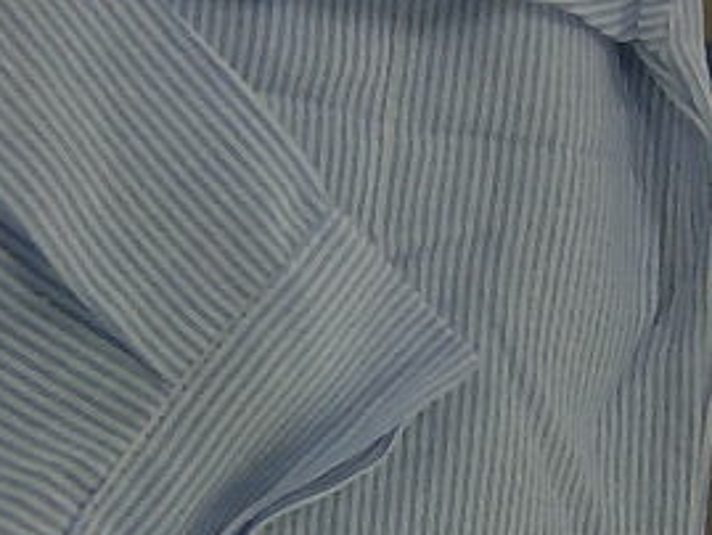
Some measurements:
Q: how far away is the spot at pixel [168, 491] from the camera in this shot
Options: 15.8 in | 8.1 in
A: 8.1 in
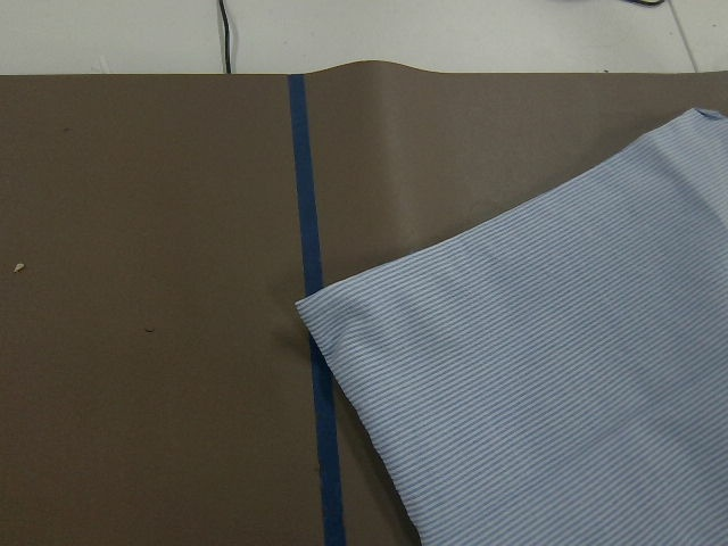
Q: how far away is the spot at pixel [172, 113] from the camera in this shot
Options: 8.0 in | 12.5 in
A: 12.5 in
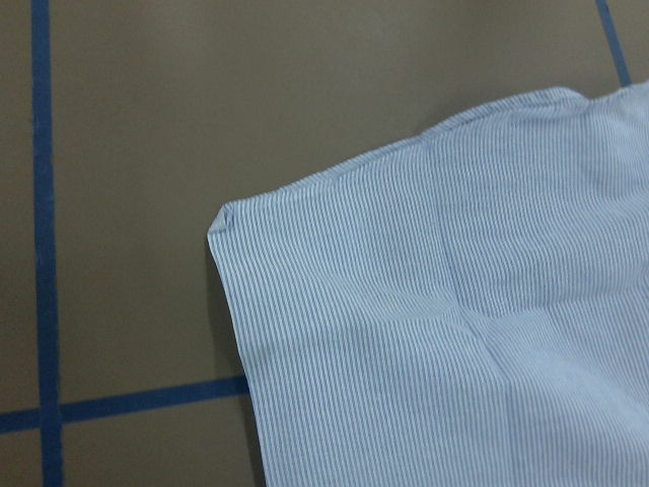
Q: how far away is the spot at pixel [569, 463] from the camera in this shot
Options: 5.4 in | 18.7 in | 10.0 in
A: 10.0 in
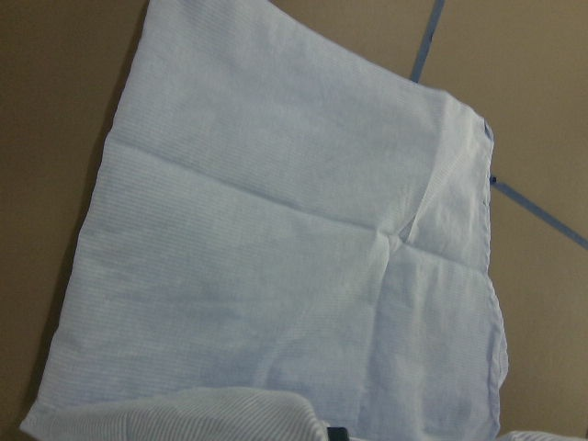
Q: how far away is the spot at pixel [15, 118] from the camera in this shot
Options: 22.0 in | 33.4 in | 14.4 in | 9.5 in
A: 9.5 in
